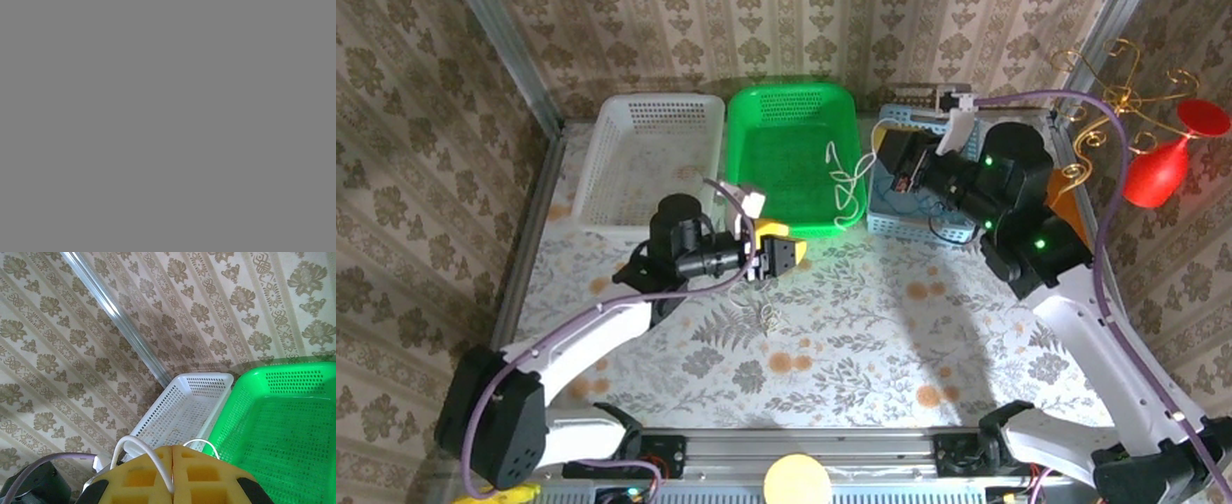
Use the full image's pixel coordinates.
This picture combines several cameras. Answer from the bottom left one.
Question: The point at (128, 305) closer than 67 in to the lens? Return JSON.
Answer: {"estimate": true}

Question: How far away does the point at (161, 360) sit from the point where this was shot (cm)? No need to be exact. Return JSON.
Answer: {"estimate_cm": 93}

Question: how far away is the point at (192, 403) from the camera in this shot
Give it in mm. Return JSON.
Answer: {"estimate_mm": 784}

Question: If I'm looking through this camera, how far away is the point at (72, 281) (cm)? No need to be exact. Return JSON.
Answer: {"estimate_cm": 74}

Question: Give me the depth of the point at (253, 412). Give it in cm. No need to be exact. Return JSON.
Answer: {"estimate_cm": 59}

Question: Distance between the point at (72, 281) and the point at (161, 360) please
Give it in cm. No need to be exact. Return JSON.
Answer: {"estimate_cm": 46}

